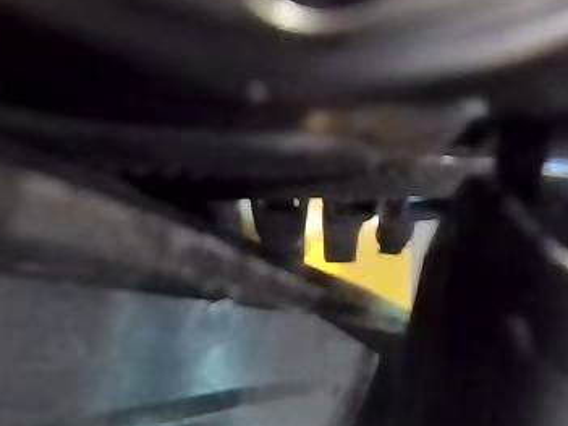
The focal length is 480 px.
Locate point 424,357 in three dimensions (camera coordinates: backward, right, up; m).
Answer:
(-0.058, 0.018, -0.018)

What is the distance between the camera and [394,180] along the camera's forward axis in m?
0.06

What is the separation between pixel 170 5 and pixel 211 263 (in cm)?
8.5

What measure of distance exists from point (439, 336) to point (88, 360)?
96mm

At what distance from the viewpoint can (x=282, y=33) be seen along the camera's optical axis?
48mm

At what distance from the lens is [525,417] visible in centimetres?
4.3

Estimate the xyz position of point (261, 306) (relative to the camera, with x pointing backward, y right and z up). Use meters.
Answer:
(-0.107, -0.005, -0.021)

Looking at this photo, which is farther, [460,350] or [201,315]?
[201,315]

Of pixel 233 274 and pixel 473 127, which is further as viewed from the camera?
pixel 233 274

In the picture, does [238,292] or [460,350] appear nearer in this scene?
[460,350]

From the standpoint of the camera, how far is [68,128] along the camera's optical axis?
0.09 metres

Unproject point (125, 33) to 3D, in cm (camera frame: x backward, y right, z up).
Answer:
(-4.8, -1.5, 1.6)

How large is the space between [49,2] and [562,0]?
0.151 feet

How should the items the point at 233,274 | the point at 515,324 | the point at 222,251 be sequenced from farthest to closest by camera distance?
1. the point at 222,251
2. the point at 233,274
3. the point at 515,324

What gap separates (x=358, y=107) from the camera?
0.167 feet

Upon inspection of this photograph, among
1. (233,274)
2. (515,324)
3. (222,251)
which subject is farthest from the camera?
(222,251)

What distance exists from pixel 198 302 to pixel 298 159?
3.01 inches

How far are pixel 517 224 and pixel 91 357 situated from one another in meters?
0.11

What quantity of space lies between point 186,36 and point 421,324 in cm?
4.2

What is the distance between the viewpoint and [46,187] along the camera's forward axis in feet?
0.33

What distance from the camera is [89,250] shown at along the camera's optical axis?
0.359 ft

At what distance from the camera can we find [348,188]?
86mm

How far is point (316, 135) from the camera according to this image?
63 mm
